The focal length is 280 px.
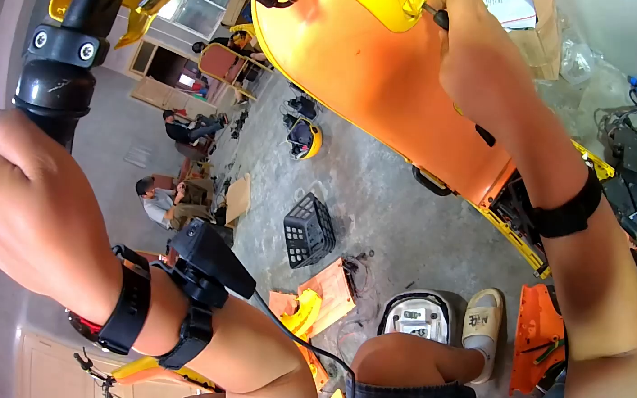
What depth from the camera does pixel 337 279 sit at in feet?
3.59

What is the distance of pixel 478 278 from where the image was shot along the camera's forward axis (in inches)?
27.91

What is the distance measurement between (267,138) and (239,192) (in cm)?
50.2

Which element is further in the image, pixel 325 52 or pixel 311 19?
pixel 325 52

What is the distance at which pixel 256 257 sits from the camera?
5.688ft

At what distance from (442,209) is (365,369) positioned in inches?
27.36

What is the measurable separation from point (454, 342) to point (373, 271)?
1.451 feet

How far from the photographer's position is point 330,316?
106.8cm

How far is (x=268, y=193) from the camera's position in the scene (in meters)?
1.89

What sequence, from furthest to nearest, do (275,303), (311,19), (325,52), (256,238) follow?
(256,238) → (275,303) → (325,52) → (311,19)

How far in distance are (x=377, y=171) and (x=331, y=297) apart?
1.878ft

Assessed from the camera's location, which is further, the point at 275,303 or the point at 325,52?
the point at 275,303

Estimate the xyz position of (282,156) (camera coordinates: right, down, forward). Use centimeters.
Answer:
(-25.2, -30.0, 192.6)

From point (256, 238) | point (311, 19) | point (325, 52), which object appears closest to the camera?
point (311, 19)

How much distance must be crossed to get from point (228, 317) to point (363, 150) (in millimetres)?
1178

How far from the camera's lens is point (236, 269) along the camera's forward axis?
0.19 m

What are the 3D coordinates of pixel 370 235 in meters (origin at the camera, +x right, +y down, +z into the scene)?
(0.210, 0.148, 1.107)

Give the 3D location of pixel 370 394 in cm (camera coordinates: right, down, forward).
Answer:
(6.9, 27.0, 30.9)

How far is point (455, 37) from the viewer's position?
16.9 cm

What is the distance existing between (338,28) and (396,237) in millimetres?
901

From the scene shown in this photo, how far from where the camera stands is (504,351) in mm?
554

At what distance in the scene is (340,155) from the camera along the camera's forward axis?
143.9 cm
